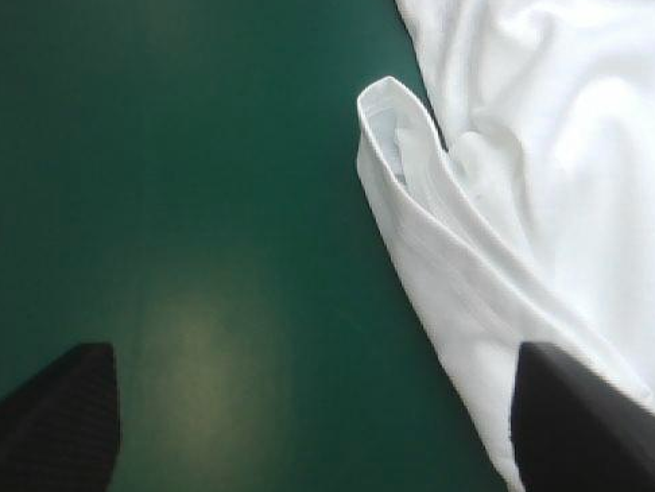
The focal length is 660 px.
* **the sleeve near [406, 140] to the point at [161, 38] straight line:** 0.149 m
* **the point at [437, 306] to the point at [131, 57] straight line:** 0.212 m
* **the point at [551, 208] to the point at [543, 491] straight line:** 0.201 m
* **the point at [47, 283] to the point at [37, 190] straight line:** 0.052 m
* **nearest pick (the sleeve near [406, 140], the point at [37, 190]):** The sleeve near [406, 140]
